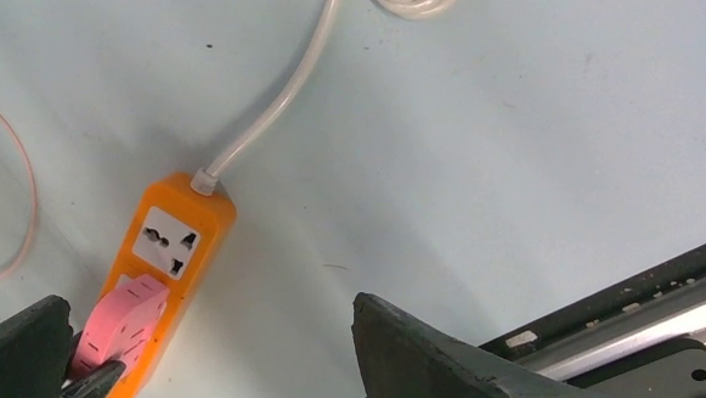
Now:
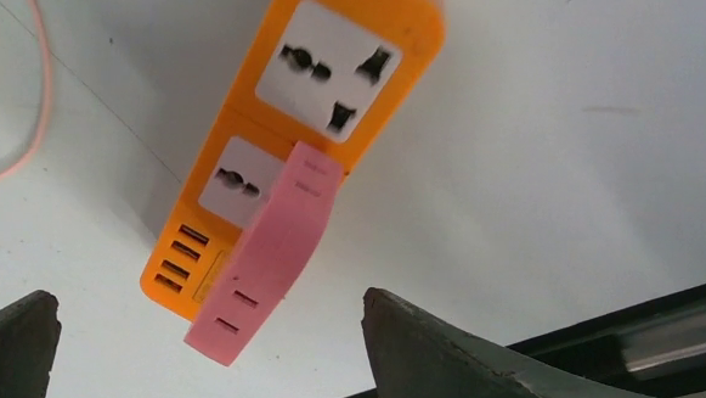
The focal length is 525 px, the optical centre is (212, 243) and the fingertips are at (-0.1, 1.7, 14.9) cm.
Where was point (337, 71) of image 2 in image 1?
[171, 242]
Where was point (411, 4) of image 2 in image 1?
[201, 212]
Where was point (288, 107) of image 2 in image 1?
[149, 259]
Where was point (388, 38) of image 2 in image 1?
[193, 227]
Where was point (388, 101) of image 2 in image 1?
[197, 259]
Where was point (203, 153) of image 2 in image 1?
[107, 281]
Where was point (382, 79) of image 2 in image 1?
[193, 247]
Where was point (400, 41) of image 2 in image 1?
[198, 229]
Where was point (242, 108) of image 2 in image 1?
[126, 259]
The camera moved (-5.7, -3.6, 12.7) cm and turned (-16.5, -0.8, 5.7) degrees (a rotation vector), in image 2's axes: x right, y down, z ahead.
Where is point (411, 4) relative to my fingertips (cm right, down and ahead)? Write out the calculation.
In image 1: (201, 212)
Lens distortion: small
Corrected for the turn = (201, 212) rotated by (16.5, 0.8, -5.7) degrees = (197, 54)
Shift in x = 197 - 411 = -214 px
Pixels from centre = 197 - 212 = -15 px
Depth = (focal length * move right - pixels from centre * move ahead) / shift = (525 * (-5.7) - (-15) * 12.7) / (-214) = (-2992.5 - (-190.5)) / (-214) = -2802 / (-214) = 13.1 cm
Right of the camera = (x - centre x) * depth / focal length = (411 - 212) * 13.1 / 525 = 5.0 cm
Down from the camera = (y - centre y) * depth / focal length = (4 - 243) * 13.1 / 525 = -6.0 cm
Offset = (right, down, depth) - fingertips = (5.0, -6.0, 13.1) - (-0.1, 1.7, 14.9) = (5.1, -7.7, -1.8) cm
If I closed now, would that point be between the fingertips? no
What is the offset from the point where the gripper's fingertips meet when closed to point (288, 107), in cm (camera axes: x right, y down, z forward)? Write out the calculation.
In image 1: (149, 259)
Lens distortion: small
Corrected for the turn = (149, 259) rotated by (16.5, 0.8, -5.7) degrees = (149, 111)
Shift in x = 149 - 288 = -139 px
Pixels from centre = 149 - 212 = -63 px
Depth = (focal length * move right - pixels from centre * move ahead) / shift = (525 * (-5.7) - (-63) * 12.7) / (-139) = (-2992.5 - (-800.1)) / (-139) = -2192.4 / (-139) = 15.8 cm
Right of the camera = (x - centre x) * depth / focal length = (288 - 212) * 15.8 / 525 = 2.3 cm
Down from the camera = (y - centre y) * depth / focal length = (107 - 243) * 15.8 / 525 = -4.1 cm
Offset = (right, down, depth) - fingertips = (2.3, -4.1, 15.8) - (-0.1, 1.7, 14.9) = (2.4, -5.8, 0.9) cm
If I closed now, would that point be between the fingertips? no
